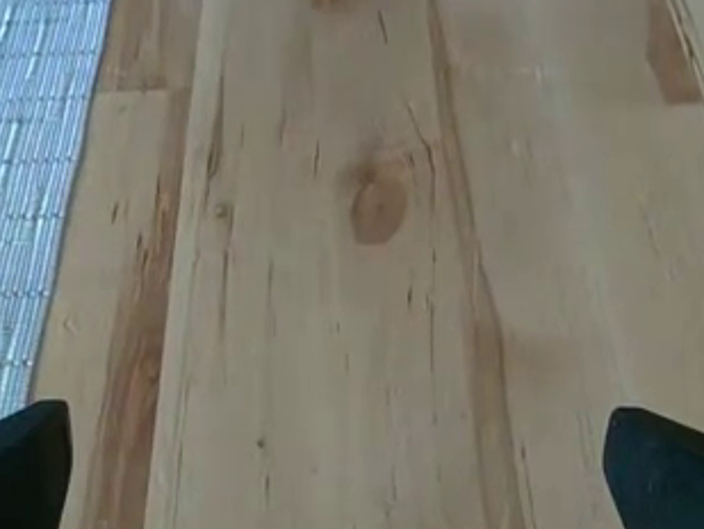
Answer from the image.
> Depth check: which is nearer the camera, the point at (x=411, y=361) or the point at (x=566, y=172)?
point at (x=411, y=361)
> Tell me the distance from the camera to the point at (x=190, y=306). In inches, please. Just the number.
9.0
> I'd like the distance from the camera to the point at (x=174, y=495). In inches, please. Just the number.
7.7
> I need to know: is the point at (x=395, y=286) over 18 in from the camera?
No
